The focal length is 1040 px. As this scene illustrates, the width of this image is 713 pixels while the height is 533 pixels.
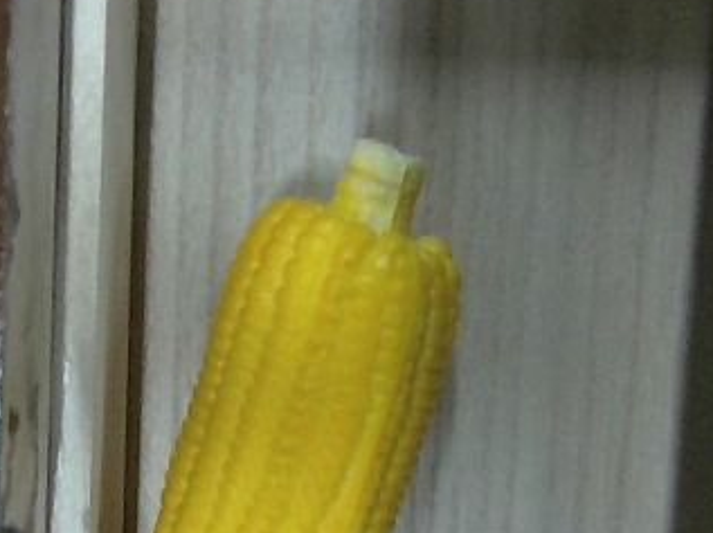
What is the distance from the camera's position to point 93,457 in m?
0.218

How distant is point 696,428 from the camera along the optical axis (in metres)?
0.262

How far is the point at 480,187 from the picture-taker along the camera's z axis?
0.254 metres

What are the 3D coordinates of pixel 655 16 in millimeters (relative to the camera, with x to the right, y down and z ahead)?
(71, -59, 253)

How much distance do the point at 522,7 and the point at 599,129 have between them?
34mm

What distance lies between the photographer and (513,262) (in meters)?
0.256

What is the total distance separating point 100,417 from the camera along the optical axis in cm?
22.3

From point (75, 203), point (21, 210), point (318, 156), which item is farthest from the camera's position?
point (318, 156)

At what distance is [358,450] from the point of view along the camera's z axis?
0.714 ft

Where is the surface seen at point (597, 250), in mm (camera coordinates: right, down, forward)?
(58, -4, 257)

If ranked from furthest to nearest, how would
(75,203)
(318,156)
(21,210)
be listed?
(318,156)
(75,203)
(21,210)

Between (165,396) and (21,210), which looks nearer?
(21,210)

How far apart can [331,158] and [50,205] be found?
0.074 meters

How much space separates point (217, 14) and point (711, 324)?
14.1 cm

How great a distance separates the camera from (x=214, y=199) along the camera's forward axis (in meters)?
0.250

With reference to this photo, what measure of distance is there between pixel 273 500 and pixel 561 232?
9.6cm

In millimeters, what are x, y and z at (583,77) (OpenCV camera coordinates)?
(54, -45, 254)

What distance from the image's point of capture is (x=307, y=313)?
21.4 centimetres

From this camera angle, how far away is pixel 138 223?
9.79 inches

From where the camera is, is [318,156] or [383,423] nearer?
[383,423]

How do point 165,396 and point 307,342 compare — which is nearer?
point 307,342

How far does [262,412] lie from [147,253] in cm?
5.7

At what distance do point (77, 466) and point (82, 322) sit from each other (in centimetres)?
3.0
